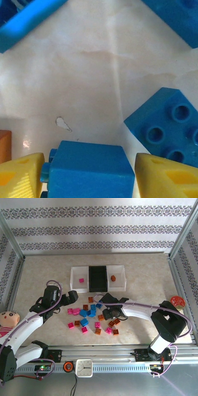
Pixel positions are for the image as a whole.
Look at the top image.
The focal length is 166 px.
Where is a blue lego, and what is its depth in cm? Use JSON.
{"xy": [89, 160], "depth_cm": 8.1}
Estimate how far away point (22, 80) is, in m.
0.099
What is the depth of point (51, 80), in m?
0.099
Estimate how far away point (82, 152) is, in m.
0.088
